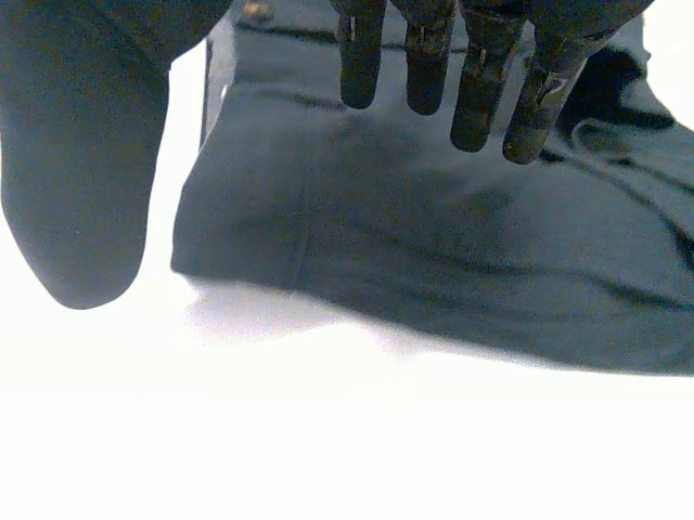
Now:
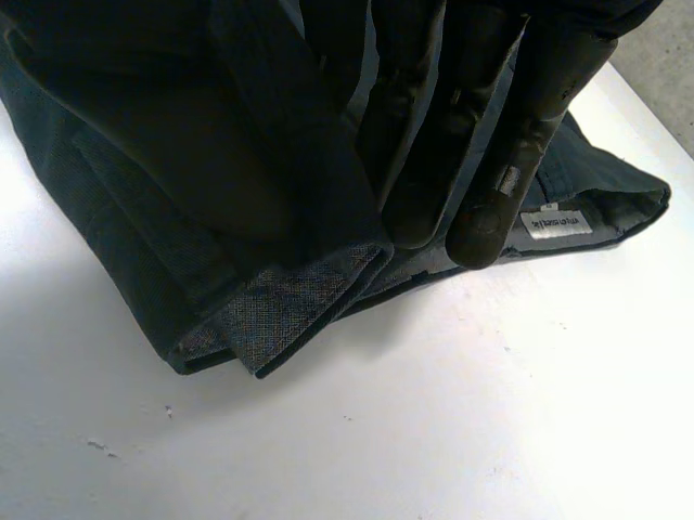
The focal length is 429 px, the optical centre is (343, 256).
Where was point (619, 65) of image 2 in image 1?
out of view
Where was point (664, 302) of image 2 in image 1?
out of view
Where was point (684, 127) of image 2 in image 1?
out of view
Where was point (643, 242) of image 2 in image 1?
out of view
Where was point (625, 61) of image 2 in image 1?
out of view
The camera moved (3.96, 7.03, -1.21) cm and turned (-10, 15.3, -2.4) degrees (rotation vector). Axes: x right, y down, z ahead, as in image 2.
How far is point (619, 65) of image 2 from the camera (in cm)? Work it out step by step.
In image 1: out of view, so can't triangulate
Estimated depth ≈ 61.9 cm
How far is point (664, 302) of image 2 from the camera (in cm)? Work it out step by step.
In image 1: out of view, so can't triangulate
Estimated depth ≈ 28.9 cm
